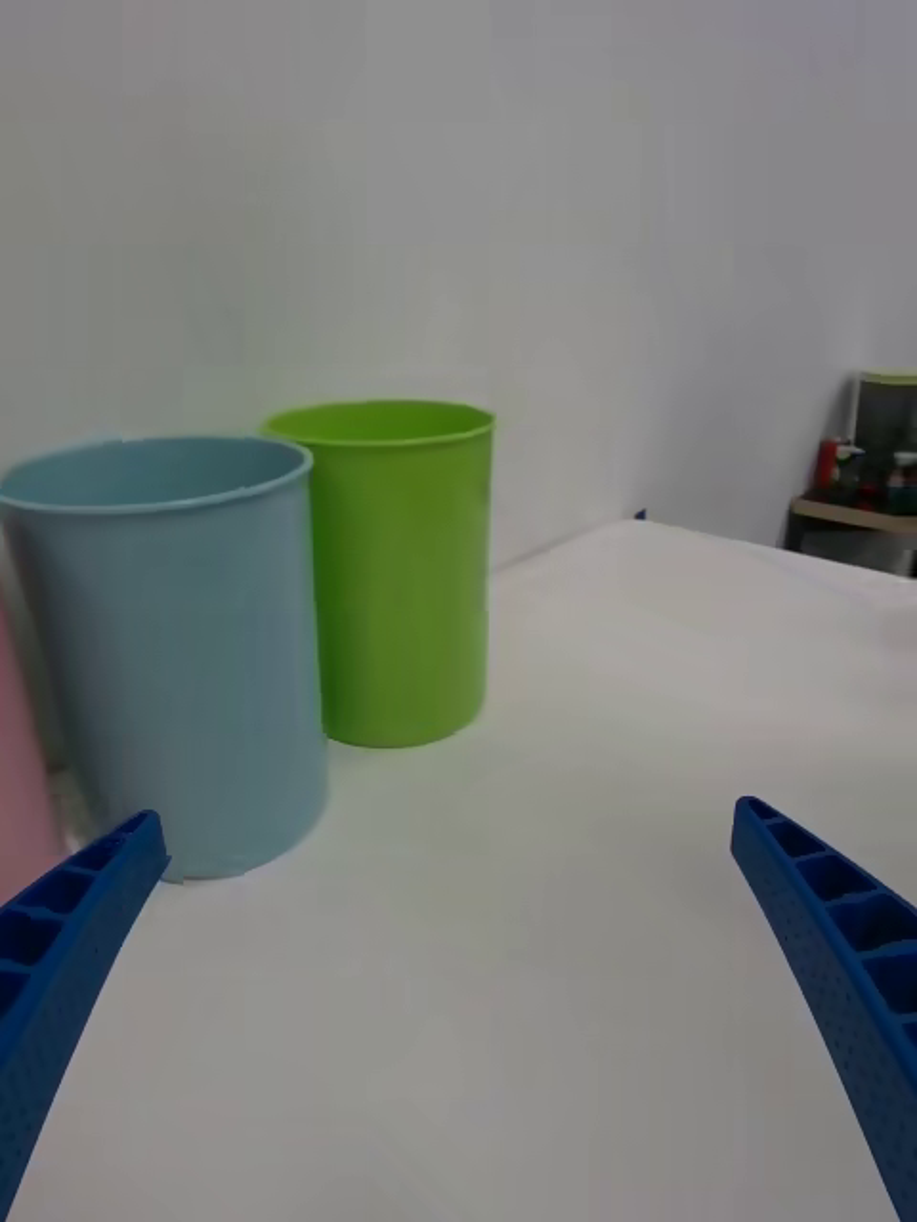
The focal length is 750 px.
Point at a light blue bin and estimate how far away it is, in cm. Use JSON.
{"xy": [176, 621], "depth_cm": 36.0}
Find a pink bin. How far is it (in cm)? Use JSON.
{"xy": [29, 837], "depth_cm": 33.7}
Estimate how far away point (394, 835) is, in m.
0.463
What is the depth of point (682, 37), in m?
0.798
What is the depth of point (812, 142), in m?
1.096
